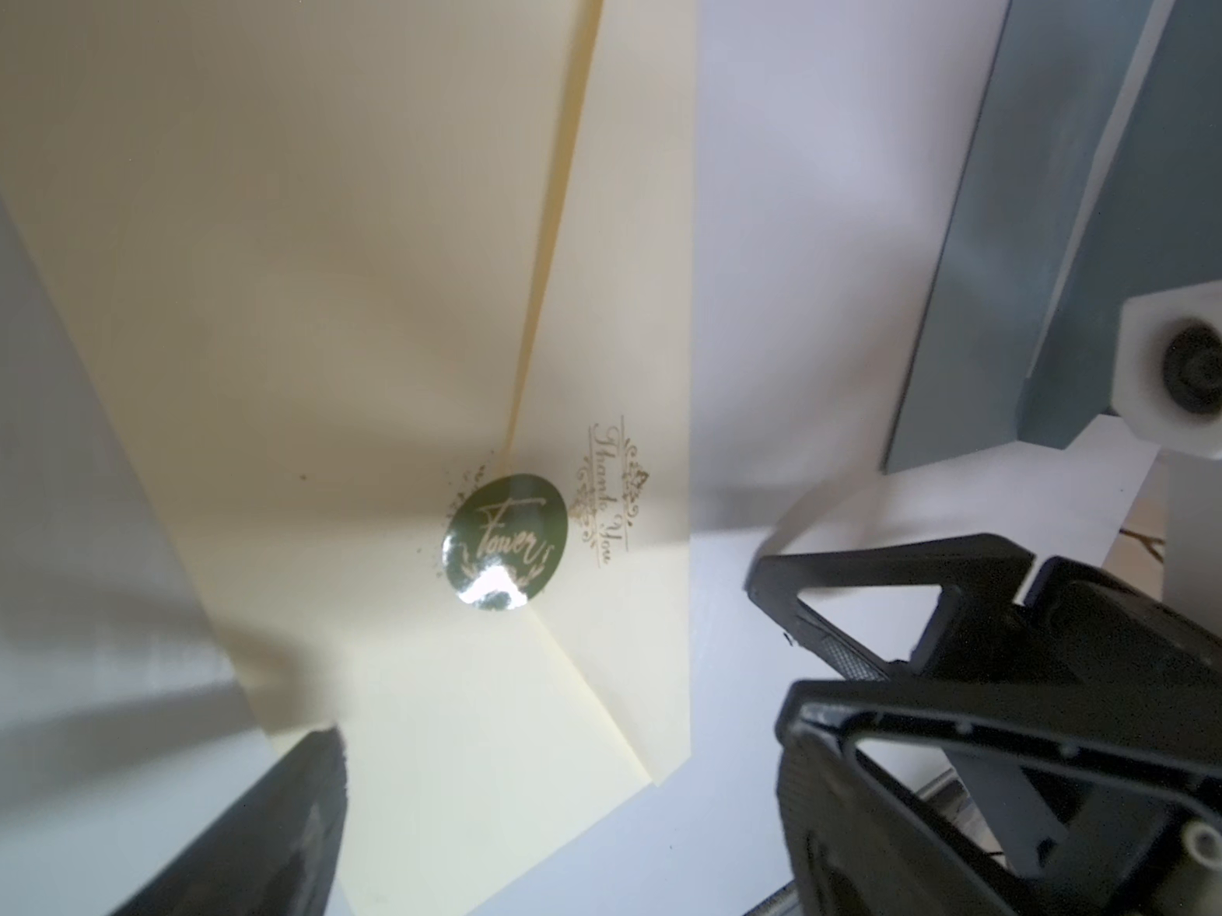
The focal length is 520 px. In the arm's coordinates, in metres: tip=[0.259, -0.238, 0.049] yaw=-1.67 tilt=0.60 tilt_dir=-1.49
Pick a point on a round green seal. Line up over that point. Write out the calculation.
Round green seal: at (505, 533)
Where the gripper would land: (479, 645)
Error right in the picture ≈ 0.007 m
Error up in the picture ≈ 0.027 m
Picture right, in the arm's axes = (cos(yaw), sin(yaw)) = (cos(-1.67), sin(-1.67)) = (-0.099, -0.995)
Picture up, in the arm's axes = (-sin(yaw), cos(yaw)) = (0.995, -0.099)
Move = error right * picture right + error up * picture up = 0.007 * (-0.099, -0.995) + 0.027 * (0.995, -0.099) = (0.026, -0.010) m
Target = tip + move = (0.259, -0.238) + (0.026, -0.010) = (0.285, -0.248) m
Length of the move = sqrt(0.026^2 + (-0.010)^2) = 0.028 m
Lined up before the move (within 0.02 m)? 0.028 >= 0.02, so no
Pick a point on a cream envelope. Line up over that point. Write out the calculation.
Cream envelope: at (272, 173)
Where the gripper would land: (479, 645)
Error right in the picture ≈ -0.028 m
Error up in the picture ≈ 0.092 m
Picture right, in the arm's axes = (cos(yaw), sin(yaw)) = (cos(-1.67), sin(-1.67)) = (-0.099, -0.995)
Picture up, in the arm's axes = (-sin(yaw), cos(yaw)) = (0.995, -0.099)
Move = error right * picture right + error up * picture up = -0.028 * (-0.099, -0.995) + 0.092 * (0.995, -0.099) = (0.094, 0.019) m
Target = tip + move = (0.259, -0.238) + (0.094, 0.019) = (0.353, -0.219) m
Length of the move = sqrt(0.094^2 + 0.019^2) = 0.096 m
Lined up before the move (within 0.02 m)? 0.096 >= 0.02, so no
